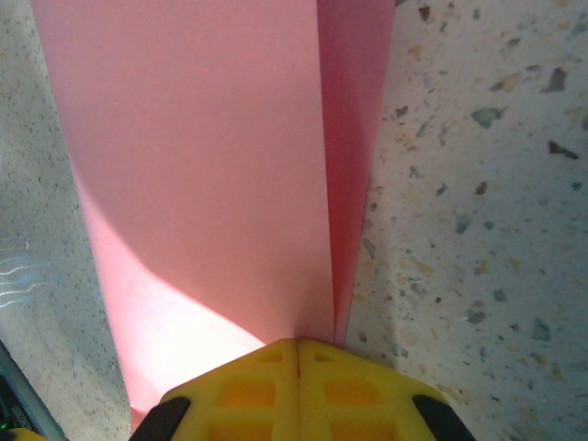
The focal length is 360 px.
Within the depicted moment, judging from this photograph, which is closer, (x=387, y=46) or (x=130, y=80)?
(x=387, y=46)

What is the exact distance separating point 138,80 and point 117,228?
2.50 inches

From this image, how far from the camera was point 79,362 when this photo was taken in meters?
0.218

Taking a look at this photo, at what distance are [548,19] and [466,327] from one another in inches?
2.01

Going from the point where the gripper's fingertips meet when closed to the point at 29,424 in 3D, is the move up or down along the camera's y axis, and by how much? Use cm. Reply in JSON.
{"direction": "down", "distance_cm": 15.5}

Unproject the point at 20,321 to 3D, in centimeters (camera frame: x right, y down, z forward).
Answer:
(-23.6, 8.3, 30.5)

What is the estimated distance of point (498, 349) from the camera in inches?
2.48

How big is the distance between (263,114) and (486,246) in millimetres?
56

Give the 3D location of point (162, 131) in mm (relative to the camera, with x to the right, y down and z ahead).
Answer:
(-41, -29, 112)

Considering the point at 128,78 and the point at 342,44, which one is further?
the point at 128,78

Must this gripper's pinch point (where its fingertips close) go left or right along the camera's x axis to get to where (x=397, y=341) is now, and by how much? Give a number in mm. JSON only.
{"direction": "right", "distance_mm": 20}

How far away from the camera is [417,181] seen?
68 mm

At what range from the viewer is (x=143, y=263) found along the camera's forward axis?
0.136m

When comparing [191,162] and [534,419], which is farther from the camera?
[191,162]

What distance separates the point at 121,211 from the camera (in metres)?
0.142

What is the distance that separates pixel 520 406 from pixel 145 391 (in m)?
0.147

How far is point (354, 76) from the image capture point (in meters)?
0.070

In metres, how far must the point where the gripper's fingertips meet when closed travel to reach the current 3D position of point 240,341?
0.023

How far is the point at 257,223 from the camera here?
9.4cm

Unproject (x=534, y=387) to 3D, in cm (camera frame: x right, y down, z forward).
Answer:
(4.0, 2.8, 6.0)

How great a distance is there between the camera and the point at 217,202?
10.2 centimetres

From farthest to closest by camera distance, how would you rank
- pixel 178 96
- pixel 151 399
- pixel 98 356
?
pixel 98 356 → pixel 151 399 → pixel 178 96

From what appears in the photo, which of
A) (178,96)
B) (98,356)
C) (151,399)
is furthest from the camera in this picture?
(98,356)

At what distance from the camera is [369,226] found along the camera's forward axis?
76 mm

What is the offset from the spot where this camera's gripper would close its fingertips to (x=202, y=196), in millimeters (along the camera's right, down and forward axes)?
(-29, -43, 12)

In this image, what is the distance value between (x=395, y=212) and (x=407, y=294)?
0.055 feet
